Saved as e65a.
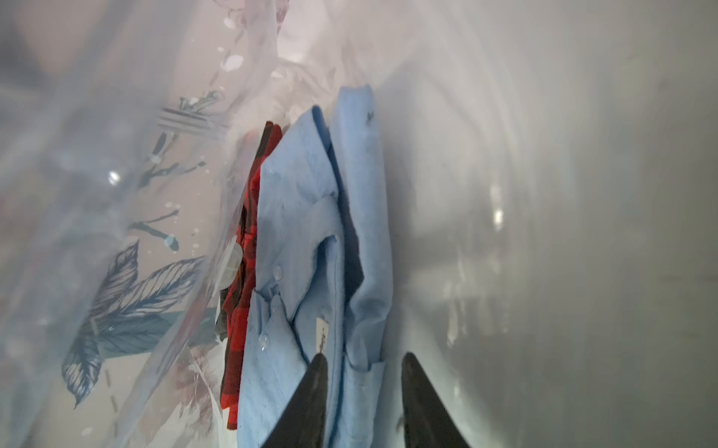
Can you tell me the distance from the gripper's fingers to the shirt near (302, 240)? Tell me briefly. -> Close to 0.076 m.
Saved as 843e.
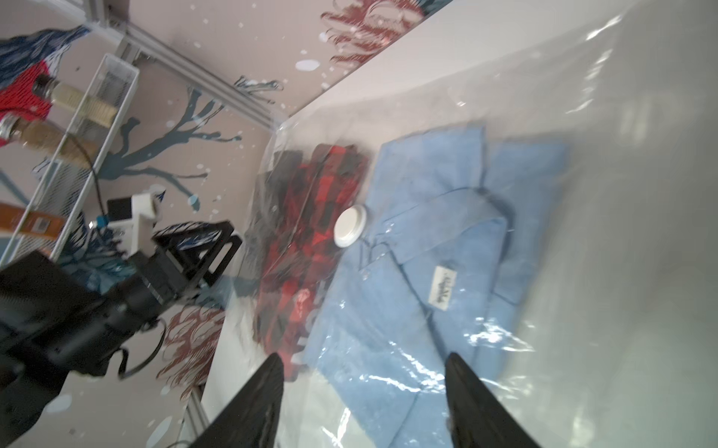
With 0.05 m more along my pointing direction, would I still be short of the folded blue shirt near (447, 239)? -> yes
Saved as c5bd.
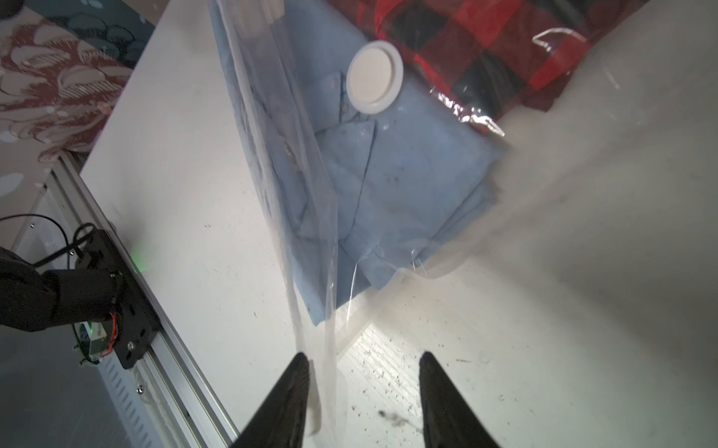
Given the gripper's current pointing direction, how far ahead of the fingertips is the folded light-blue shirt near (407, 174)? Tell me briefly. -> About 0.120 m, forward only.
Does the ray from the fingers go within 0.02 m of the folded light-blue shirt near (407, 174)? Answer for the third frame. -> no
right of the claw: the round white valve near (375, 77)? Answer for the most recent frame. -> yes
